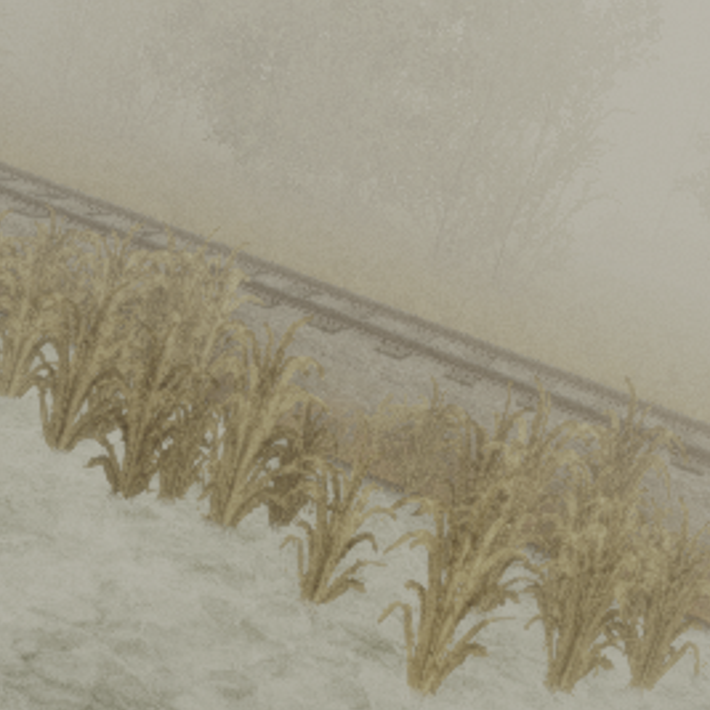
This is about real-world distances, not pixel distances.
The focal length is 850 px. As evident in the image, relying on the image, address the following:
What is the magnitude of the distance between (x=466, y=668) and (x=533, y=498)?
5.23ft

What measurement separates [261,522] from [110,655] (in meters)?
2.40

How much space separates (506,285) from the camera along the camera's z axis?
75.6 ft

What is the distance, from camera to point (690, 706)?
7.23m

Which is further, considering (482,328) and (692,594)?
(482,328)

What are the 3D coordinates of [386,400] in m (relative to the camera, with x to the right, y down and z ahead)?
(0.38, 0.44, 9.57)

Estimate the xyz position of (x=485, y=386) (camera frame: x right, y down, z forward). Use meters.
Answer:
(1.75, 0.36, 11.30)

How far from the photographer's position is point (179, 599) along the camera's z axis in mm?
6709

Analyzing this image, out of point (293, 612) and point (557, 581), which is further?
point (557, 581)

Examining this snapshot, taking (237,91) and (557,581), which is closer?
(557,581)

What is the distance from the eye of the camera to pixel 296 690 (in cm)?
613

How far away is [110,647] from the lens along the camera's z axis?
5.99 m

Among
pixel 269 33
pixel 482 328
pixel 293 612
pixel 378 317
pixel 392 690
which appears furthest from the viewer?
pixel 269 33

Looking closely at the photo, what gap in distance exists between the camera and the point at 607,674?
7.37m

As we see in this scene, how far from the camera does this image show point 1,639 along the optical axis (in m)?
5.75

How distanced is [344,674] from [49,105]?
3026 cm

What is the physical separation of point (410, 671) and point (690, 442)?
20.1 ft

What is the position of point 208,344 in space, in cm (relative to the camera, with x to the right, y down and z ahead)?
(-161, -18, 969)

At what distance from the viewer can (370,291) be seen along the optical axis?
16.9 m

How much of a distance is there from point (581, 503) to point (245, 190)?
20426 mm

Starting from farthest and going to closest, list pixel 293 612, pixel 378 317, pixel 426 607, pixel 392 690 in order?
pixel 378 317 → pixel 293 612 → pixel 392 690 → pixel 426 607

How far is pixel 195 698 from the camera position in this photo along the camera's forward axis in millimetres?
5768
